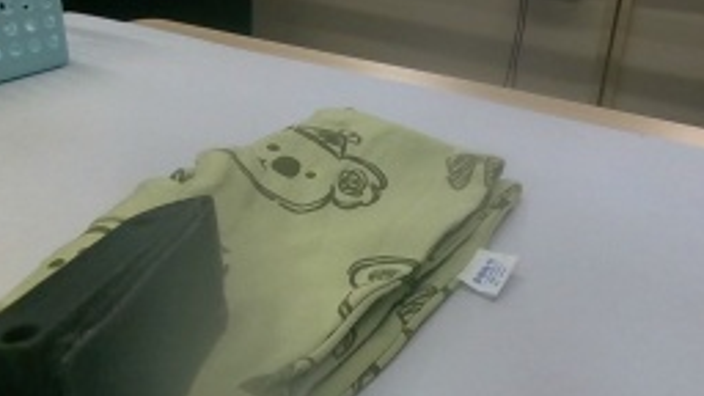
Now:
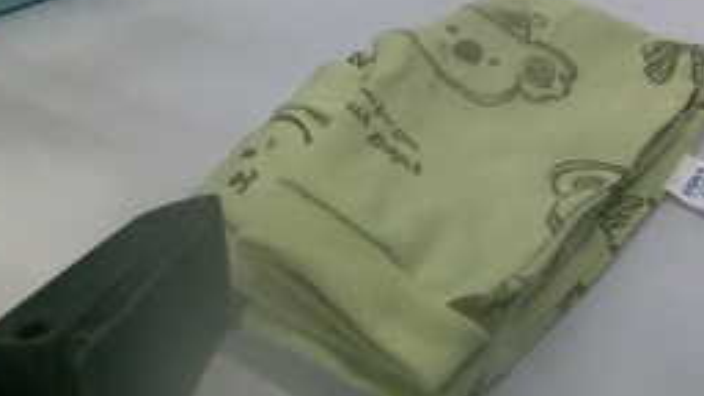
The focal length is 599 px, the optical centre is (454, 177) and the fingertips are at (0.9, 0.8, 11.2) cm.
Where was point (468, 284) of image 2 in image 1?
[260, 367]
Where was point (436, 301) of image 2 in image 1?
[228, 384]
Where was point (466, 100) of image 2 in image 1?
[280, 208]
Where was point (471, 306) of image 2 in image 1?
[259, 386]
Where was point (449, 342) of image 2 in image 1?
out of view
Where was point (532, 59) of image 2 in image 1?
[345, 171]
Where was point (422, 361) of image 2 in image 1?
out of view
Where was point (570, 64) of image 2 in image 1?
[380, 175]
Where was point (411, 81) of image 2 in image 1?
[227, 193]
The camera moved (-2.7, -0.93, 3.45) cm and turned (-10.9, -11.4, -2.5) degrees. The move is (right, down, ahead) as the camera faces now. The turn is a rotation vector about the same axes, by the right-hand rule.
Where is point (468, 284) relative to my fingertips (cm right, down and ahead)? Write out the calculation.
In image 1: (260, 367)
Lens distortion: small
With the camera's turn undone = (260, 367) rotated by (10.9, 11.4, 2.5) degrees = (385, 236)
Parallax in x = 385 - 468 = -83 px
Pixels from centre = 385 - 454 = -69 px
Depth = (focal length * move right - pixels from centre * move ahead) / parallax = (599 * (-2.7) - (-69) * 3.45) / (-83) = (-1617.3 - (-238.05)) / (-83) = -1379.25 / (-83) = 16.6 cm
Right of the camera = (x - centre x) * depth / focal length = (468 - 454) * 16.6 / 599 = 0.4 cm
Down from the camera = (y - centre y) * depth / focal length = (284 - 177) * 16.6 / 599 = 3.0 cm
From the fingertips = (right, down, depth) - fingertips = (0.4, 3.0, 16.6) - (0.9, 0.8, 11.2) = (-0.5, 2.2, 5.4) cm
If I closed now, would that point be between the fingertips? no
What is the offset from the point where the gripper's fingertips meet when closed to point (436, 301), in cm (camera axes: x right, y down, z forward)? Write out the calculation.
In image 1: (228, 384)
Lens distortion: small
With the camera's turn undone = (228, 384) rotated by (10.9, 11.4, 2.5) degrees = (358, 249)
Parallax in x = 358 - 436 = -78 px
Pixels from centre = 358 - 454 = -96 px
Depth = (focal length * move right - pixels from centre * move ahead) / parallax = (599 * (-2.7) - (-96) * 3.45) / (-78) = (-1617.3 - (-331.2)) / (-78) = -1286.1 / (-78) = 16.5 cm
Right of the camera = (x - centre x) * depth / focal length = (436 - 454) * 16.5 / 599 = -0.5 cm
Down from the camera = (y - centre y) * depth / focal length = (301 - 177) * 16.5 / 599 = 3.4 cm
From the fingertips = (right, down, depth) - fingertips = (-0.5, 3.4, 16.5) - (0.9, 0.8, 11.2) = (-1.4, 2.6, 5.3) cm
If I closed now, would that point be between the fingertips? no
